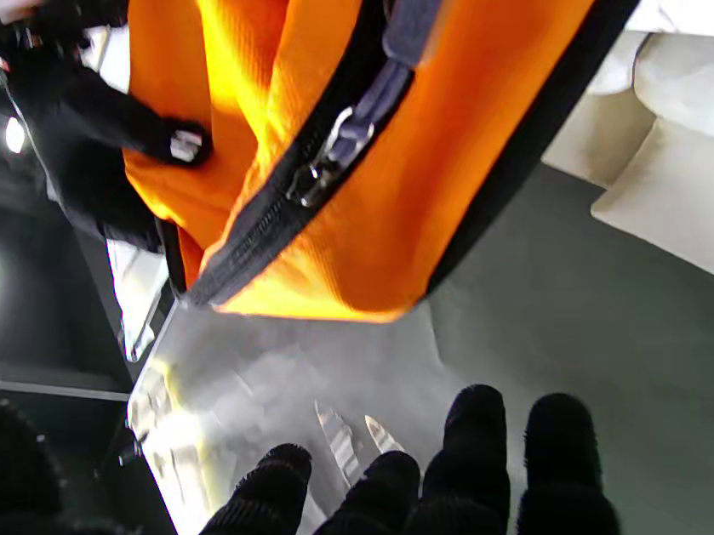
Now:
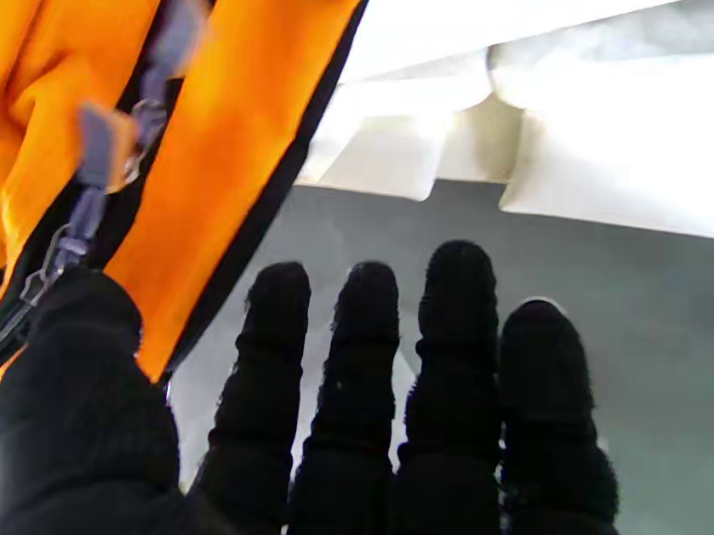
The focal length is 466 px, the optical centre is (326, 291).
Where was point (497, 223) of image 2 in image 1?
[582, 227]
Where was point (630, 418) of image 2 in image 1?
[637, 460]
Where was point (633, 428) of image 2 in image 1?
[636, 471]
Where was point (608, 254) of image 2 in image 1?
[684, 298]
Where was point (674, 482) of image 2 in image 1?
[655, 533]
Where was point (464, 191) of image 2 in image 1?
[561, 183]
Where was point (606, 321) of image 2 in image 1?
[653, 362]
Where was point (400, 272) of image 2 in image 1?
hidden
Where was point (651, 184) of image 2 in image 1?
out of view
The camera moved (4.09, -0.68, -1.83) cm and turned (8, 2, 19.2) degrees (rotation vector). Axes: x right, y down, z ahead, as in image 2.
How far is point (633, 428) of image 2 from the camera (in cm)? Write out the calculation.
Same point in image 1: (636, 471)
Lens distortion: small
With the camera's turn undone = (636, 471) rotated by (-8, -2, -19.2) degrees = (681, 428)
Shift in x = 681 - 633 = 48 px
Pixels from centre = 681 - 326 = 355 px
Depth = (focal length × move right - pixels from centre × move ahead) / shift = (466 × 4.09 - 355 × (-1.83)) / 48 = (1905.94 - (-649.65)) / 48 = 2555.59 / 48 = 53.2 cm
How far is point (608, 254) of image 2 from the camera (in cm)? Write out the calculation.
Same point in image 1: (684, 298)
Lens distortion: small
With the camera's turn undone = (684, 298) rotated by (-8, -2, -19.2) degrees = (651, 249)
Shift in x = 651 - 608 = 43 px
Pixels from centre = 651 - 326 = 325 px
Depth = (focal length × move right - pixels from centre × move ahead) / shift = (466 × 4.09 - 325 × (-1.83)) / 43 = (1905.94 - (-594.75)) / 43 = 2500.69 / 43 = 58.2 cm
